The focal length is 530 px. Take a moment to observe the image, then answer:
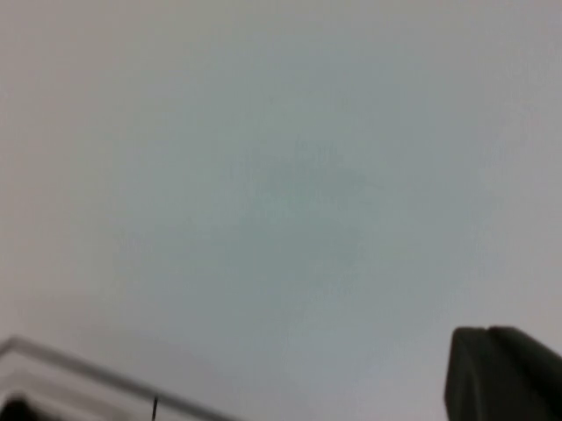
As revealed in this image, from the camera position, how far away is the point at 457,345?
0.366 feet

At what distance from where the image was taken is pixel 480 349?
101mm

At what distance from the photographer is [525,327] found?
0.46 metres

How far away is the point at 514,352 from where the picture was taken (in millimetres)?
100

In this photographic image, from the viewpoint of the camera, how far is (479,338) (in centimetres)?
10.6

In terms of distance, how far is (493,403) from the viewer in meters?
0.08

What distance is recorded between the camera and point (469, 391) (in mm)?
101

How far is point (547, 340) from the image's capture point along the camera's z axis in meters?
0.46

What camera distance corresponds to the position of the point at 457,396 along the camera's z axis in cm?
11.0
